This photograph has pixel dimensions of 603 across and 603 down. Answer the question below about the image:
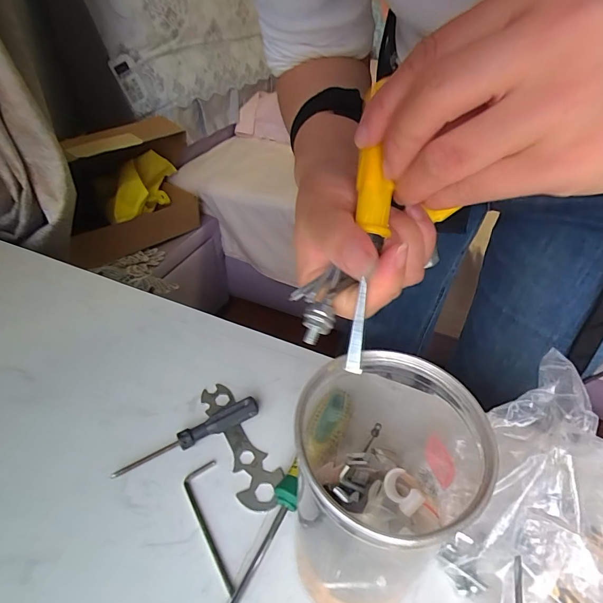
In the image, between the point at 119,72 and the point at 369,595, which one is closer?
the point at 369,595

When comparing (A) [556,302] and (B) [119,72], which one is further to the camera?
(B) [119,72]

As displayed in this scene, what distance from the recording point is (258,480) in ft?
1.053

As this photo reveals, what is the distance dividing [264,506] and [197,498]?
0.054m

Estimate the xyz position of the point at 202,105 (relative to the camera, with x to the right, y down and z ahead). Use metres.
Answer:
(-0.294, -0.581, 1.161)

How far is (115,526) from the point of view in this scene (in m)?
0.293

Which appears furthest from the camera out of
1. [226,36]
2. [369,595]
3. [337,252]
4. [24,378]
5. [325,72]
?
[226,36]

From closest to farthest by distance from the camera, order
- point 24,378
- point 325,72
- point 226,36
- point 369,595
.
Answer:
point 369,595 < point 325,72 < point 24,378 < point 226,36

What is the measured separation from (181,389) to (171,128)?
72.5cm

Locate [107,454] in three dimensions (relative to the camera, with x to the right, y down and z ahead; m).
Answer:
(-0.168, 0.132, 0.338)

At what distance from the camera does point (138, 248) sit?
94.1 cm

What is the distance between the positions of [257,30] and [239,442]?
4.832 feet

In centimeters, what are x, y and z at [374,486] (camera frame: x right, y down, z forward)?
(4.9, 12.3, 26.0)

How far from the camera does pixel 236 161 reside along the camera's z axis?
1215mm

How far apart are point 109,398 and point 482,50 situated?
399 millimetres

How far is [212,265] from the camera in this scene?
3.745ft

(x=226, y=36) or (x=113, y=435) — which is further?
(x=226, y=36)

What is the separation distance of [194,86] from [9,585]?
3.934 ft

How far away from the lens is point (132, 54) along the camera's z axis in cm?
102.1

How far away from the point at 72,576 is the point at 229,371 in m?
0.195

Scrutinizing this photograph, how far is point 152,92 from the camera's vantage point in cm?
105.2

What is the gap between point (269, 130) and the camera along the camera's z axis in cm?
130.5

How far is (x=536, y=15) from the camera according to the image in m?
0.116
